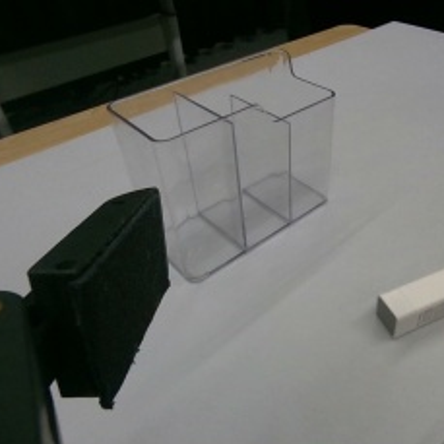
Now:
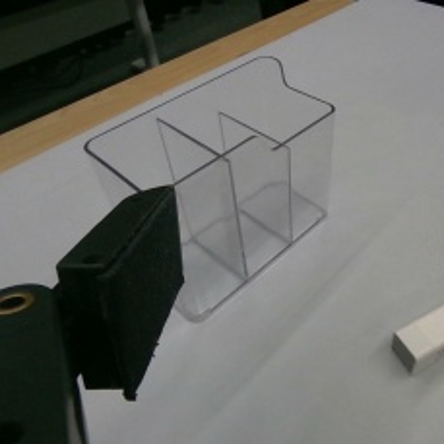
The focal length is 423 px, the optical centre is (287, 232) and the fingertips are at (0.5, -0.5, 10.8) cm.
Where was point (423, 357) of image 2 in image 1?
[404, 318]
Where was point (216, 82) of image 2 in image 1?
[229, 69]
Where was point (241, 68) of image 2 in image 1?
[254, 60]
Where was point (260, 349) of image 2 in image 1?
[252, 309]
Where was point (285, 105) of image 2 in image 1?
[290, 90]
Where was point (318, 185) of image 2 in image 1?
[320, 176]
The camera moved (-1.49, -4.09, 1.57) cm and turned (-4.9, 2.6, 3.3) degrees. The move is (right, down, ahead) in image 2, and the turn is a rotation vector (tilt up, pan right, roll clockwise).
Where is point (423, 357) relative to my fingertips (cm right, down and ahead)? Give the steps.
Match in image 1: (404, 318)
Lens distortion: small
Without the rotation = (404, 318) rotated by (4.9, -2.6, -3.3) degrees = (386, 274)
Shift in y = 274 − 357 = -83 px
Pixels from centre = 274 − 232 = 42 px
Depth = (focal length × move down − pixels from centre × move ahead) / shift = (423 × (-4.09) − 42 × 1.57) / (-83) = (-1730.07 − 65.94) / (-83) = -1796.01 / (-83) = 21.6 cm
Right of the camera = (x − centre x) × depth / focal length = (423 − 287) × 21.6 / 423 = 6.9 cm
Down from the camera = (y − centre y) × depth / focal length = (357 − 232) × 21.6 / 423 = 6.4 cm
Offset = (right, down, depth) − fingertips = (6.9, 6.4, 21.6) − (0.5, -0.5, 10.8) = (6.4, 6.9, 10.8) cm
Between the fingers? no
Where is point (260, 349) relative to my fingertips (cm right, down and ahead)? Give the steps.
Match in image 1: (252, 309)
Lens distortion: small
Without the rotation = (252, 309) rotated by (4.9, -2.6, -3.3) degrees = (237, 275)
Shift in y = 275 − 349 = -74 px
Pixels from centre = 275 − 232 = 43 px
Depth = (focal length × move down − pixels from centre × move ahead) / shift = (423 × (-4.09) − 43 × 1.57) / (-74) = (-1730.07 − 67.51) / (-74) = -1797.58 / (-74) = 24.3 cm
Right of the camera = (x − centre x) × depth / focal length = (260 − 287) × 24.3 / 423 = -1.6 cm
Down from the camera = (y − centre y) × depth / focal length = (349 − 232) × 24.3 / 423 = 6.7 cm
Offset = (right, down, depth) − fingertips = (-1.6, 6.7, 24.3) − (0.5, -0.5, 10.8) = (-2.1, 7.2, 13.5) cm
Between the fingers? no
